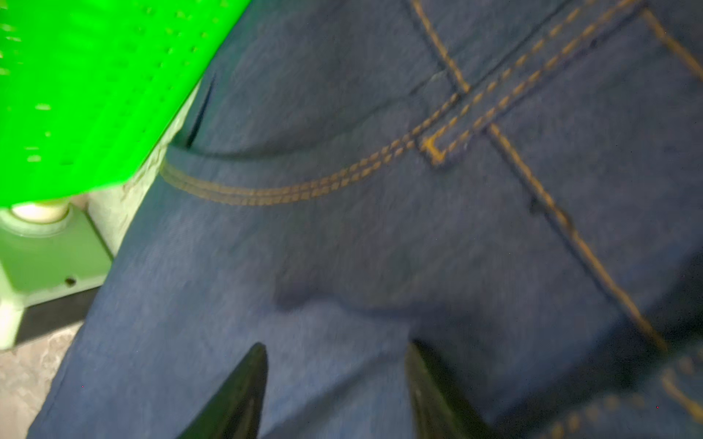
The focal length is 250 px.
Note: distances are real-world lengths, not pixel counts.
direct distance the spot at pixel (522, 137)–the spot at pixel (577, 118)	13 mm
the spot at pixel (577, 256) to the spot at pixel (136, 381) straight line	254 mm
farther from camera (the spot at pixel (390, 105) vs the spot at pixel (136, 381))	The spot at pixel (136, 381)
